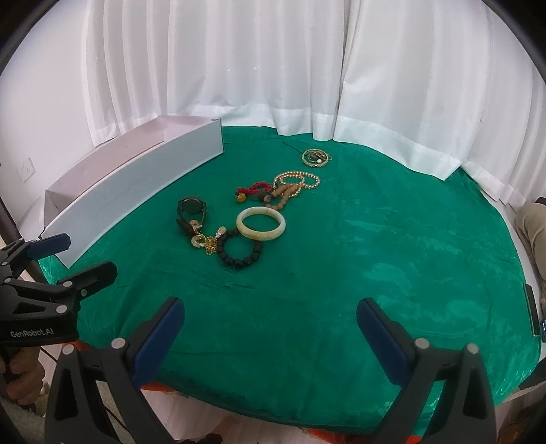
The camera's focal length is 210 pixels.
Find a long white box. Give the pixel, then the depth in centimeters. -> (136, 186), 35.6 cm
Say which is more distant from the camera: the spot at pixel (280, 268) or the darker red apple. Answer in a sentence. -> This photo doesn't show any darker red apple.
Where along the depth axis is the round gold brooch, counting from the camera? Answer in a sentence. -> The range from the camera to the round gold brooch is 51.2 cm.
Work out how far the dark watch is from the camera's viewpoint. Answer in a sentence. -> The distance from the camera to the dark watch is 34.9 cm.
